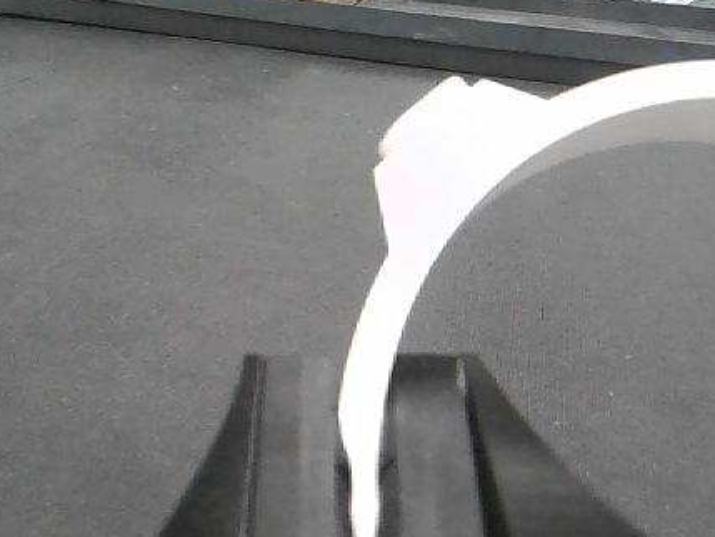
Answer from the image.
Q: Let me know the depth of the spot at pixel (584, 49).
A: 41.0 inches
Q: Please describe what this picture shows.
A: A bright white curved band arcs in front of a dark grey flat surface, with the blurry dark fingers of a gripper at the bottom and a raised dark edge along the top.
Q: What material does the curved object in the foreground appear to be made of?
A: It appears to be made of smooth plastic.
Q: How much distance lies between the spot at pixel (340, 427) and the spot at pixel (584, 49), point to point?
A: 40.6 inches
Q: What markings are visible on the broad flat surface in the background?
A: The surface has small, faint light specks scattered across it.
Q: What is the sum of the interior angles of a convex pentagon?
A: The interior angles of a convex pentagon sum to 540 degrees.
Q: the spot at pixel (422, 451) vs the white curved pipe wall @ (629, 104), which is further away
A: the white curved pipe wall @ (629, 104)
